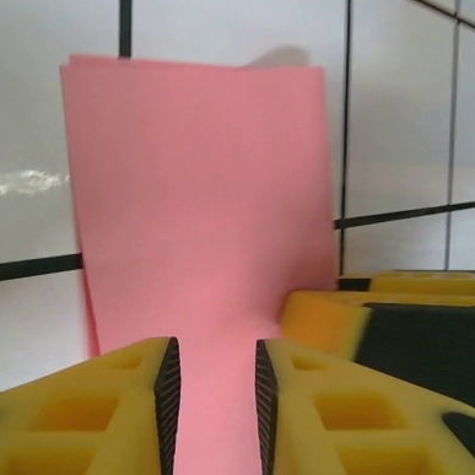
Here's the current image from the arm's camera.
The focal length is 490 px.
Distance from the fingertips to the pink paper near x=201, y=183: 6.0 cm.
